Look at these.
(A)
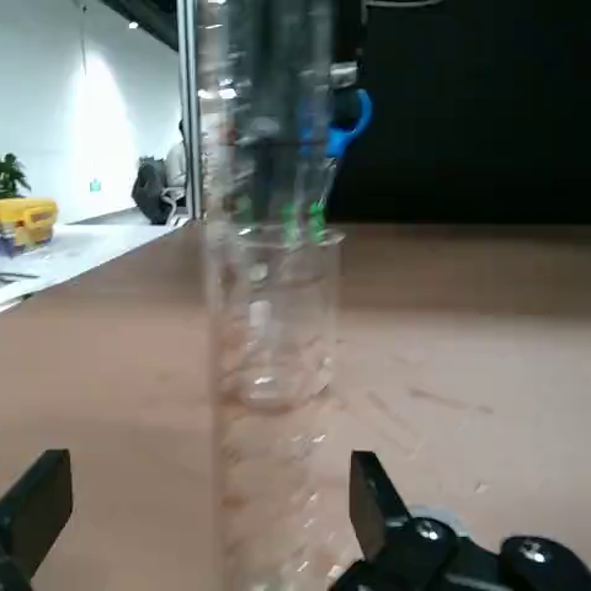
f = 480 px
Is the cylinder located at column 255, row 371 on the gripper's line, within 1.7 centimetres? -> No
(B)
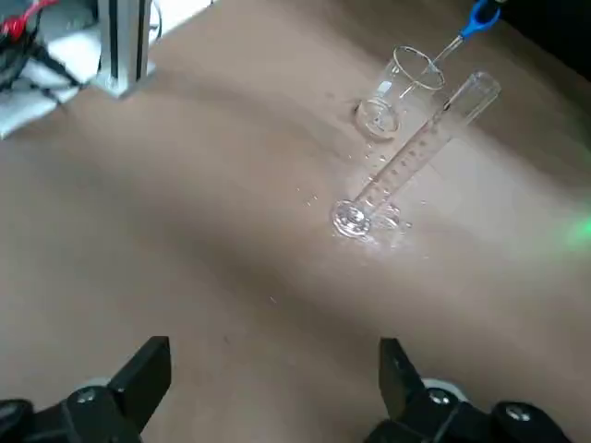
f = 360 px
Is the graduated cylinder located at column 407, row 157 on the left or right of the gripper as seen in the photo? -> right
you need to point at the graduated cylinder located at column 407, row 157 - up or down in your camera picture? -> up
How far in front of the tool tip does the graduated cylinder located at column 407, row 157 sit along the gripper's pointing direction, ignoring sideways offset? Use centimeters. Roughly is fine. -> 27
